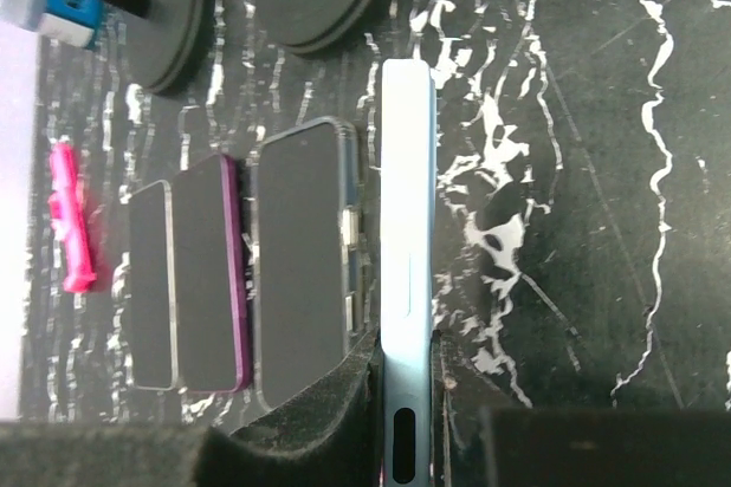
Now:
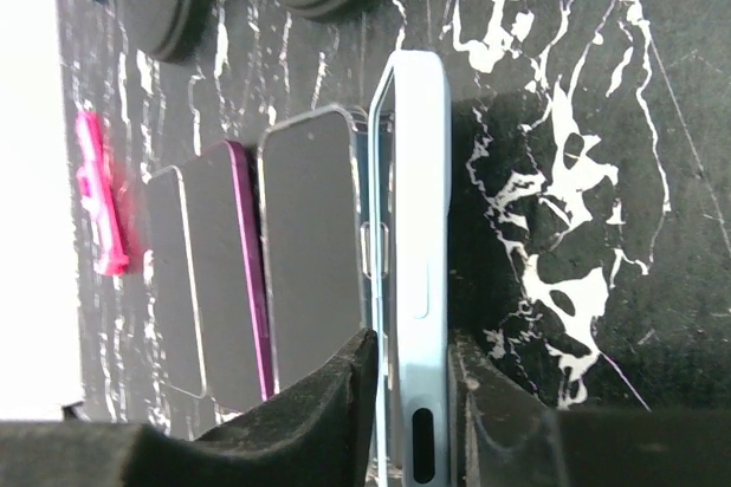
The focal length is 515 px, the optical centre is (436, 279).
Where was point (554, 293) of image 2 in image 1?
[487, 237]
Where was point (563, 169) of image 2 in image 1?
[492, 149]
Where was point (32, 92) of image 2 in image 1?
[1, 129]
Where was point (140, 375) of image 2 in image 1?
[96, 389]
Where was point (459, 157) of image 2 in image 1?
hidden
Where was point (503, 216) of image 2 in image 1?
[450, 187]
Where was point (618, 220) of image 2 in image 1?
[529, 179]
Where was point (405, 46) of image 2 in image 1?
[377, 74]
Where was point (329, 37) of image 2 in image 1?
[315, 70]
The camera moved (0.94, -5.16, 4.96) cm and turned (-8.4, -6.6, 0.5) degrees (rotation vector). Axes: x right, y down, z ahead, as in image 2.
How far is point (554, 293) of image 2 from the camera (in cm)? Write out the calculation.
In image 1: (487, 237)
Lens distortion: small
Corrected for the turn = (487, 237) rotated by (8.4, 6.6, -0.5) degrees = (549, 157)
Parallax in y = 157 − 293 = -136 px
Pixels from centre = 157 − 279 = -122 px
Depth = (focal length × move down − pixels from centre × move ahead) / parallax = (515 × (-5.16) − (-122) × 4.96) / (-136) = (-2657.4 − (-605.12)) / (-136) = -2052.28 / (-136) = 15.1 cm
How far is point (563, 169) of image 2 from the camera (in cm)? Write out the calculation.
In image 1: (492, 149)
Lens distortion: small
Corrected for the turn = (492, 149) rotated by (8.4, 6.6, -0.5) degrees = (556, 61)
Parallax in y = 61 − 169 = -108 px
Pixels from centre = 61 − 279 = -218 px
Depth = (focal length × move down − pixels from centre × move ahead) / parallax = (515 × (-5.16) − (-218) × 4.96) / (-108) = (-2657.4 − (-1081.28)) / (-108) = -1576.12 / (-108) = 14.6 cm
